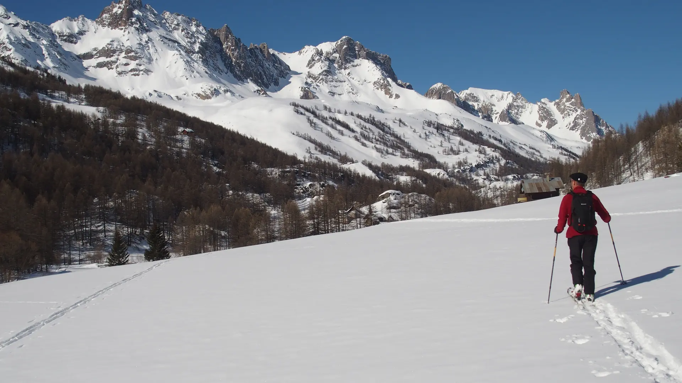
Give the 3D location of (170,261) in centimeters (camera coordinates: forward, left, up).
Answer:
(2784, 1193, -494)

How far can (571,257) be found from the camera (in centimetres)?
893

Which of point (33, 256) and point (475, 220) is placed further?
point (33, 256)

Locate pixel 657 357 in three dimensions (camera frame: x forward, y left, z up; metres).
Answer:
(5.33, -4.24, -2.24)

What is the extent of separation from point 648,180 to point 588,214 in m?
51.5

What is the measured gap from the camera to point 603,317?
7.20 metres

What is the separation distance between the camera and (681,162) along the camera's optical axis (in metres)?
67.3

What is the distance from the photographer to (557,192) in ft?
257

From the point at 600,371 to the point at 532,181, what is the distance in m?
81.9

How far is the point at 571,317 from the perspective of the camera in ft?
24.2

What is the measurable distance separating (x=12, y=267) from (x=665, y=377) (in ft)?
206

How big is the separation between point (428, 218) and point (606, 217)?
1473 inches

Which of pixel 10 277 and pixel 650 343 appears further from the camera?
pixel 10 277

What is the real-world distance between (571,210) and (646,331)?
3.50 meters

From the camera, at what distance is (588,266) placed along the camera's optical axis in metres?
8.53

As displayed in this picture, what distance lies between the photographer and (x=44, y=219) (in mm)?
75312

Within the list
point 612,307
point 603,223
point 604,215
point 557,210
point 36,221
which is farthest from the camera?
point 36,221

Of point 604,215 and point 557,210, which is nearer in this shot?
point 604,215

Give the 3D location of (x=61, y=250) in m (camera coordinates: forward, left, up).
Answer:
(76.56, 53.74, -11.32)

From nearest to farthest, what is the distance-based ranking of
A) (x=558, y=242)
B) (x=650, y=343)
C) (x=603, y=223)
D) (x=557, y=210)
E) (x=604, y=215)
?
(x=650, y=343)
(x=604, y=215)
(x=558, y=242)
(x=603, y=223)
(x=557, y=210)

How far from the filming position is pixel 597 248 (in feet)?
47.5

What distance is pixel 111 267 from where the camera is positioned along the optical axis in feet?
90.9

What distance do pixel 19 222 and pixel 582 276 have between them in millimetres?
80222
